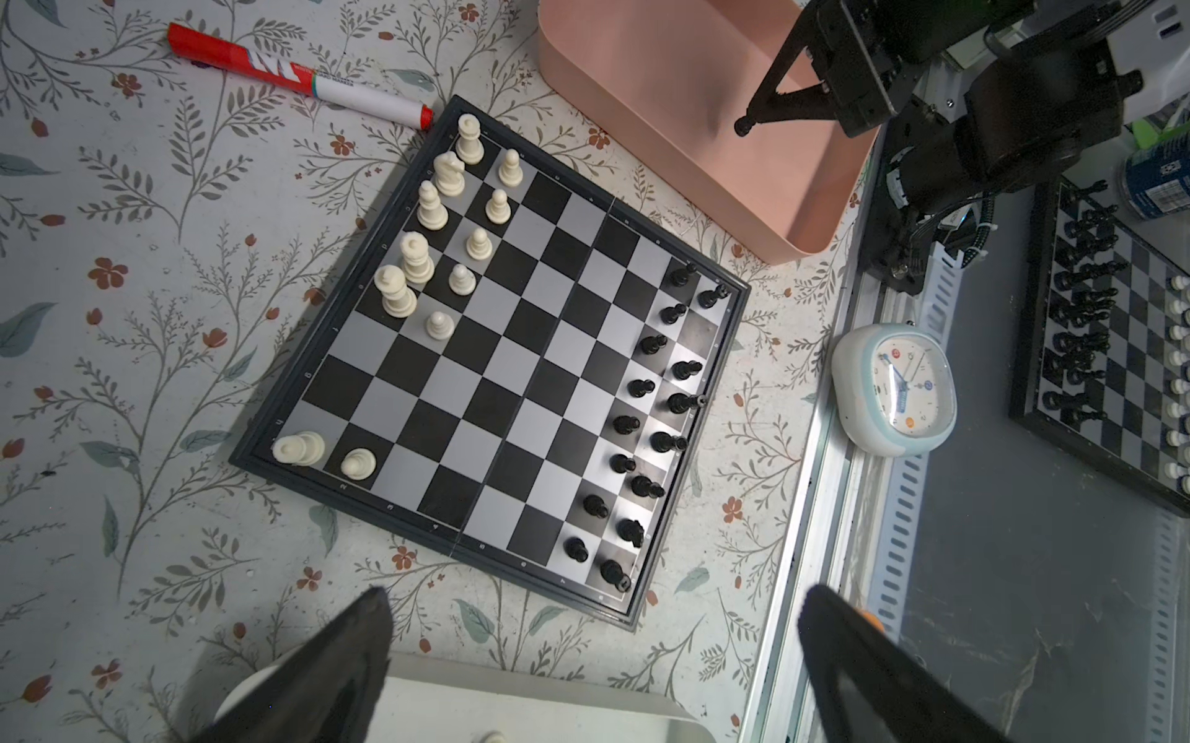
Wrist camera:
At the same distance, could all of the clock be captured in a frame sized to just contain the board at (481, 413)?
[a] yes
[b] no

a

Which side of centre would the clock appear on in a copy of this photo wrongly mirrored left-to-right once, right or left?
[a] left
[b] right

a

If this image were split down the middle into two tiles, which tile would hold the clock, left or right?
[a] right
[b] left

a

